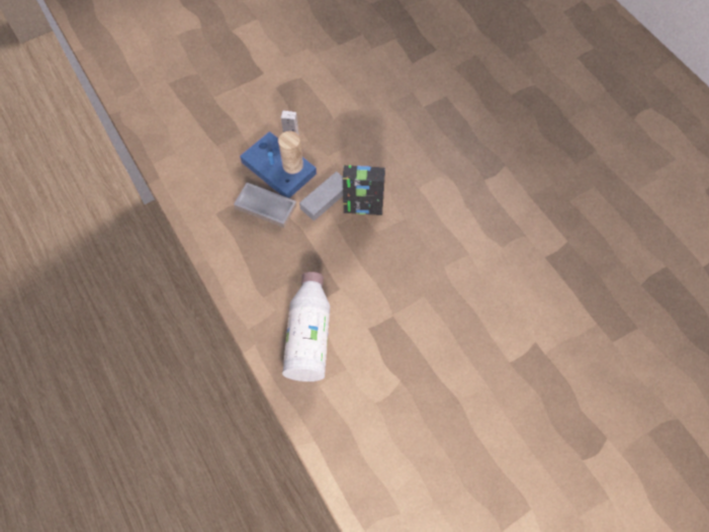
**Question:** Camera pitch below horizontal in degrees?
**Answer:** 64

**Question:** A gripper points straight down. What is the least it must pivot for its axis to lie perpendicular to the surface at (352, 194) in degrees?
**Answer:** 90

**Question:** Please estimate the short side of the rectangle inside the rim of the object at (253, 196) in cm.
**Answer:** 4

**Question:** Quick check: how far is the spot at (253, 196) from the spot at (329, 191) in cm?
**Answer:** 12

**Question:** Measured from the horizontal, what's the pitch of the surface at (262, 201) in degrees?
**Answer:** 0

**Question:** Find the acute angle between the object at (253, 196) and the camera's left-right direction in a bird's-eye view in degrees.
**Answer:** 24

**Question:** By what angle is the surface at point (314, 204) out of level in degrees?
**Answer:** 1

